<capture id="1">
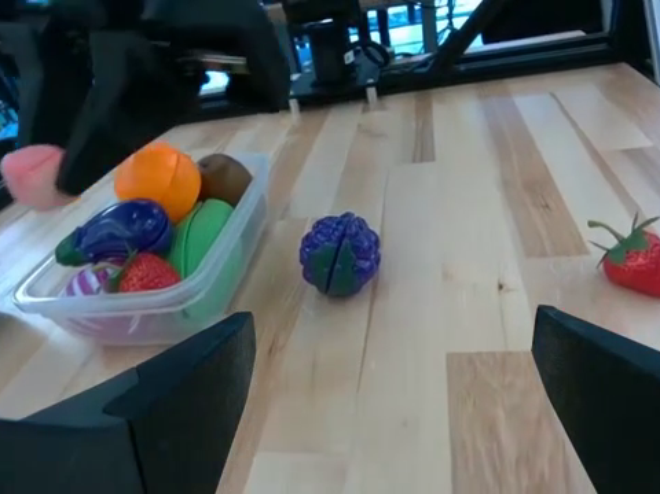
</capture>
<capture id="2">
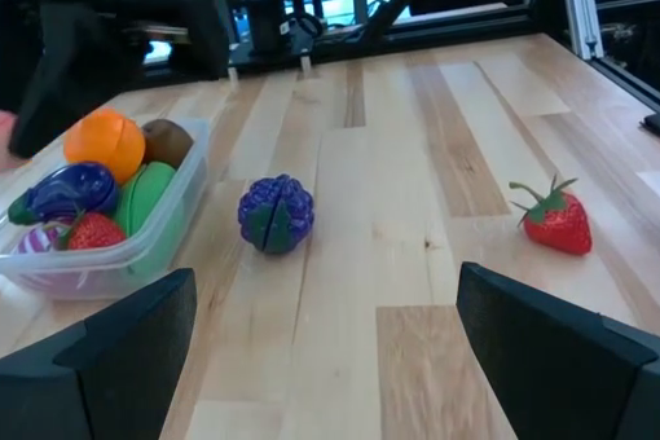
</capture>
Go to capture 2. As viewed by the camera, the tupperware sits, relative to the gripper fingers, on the left.
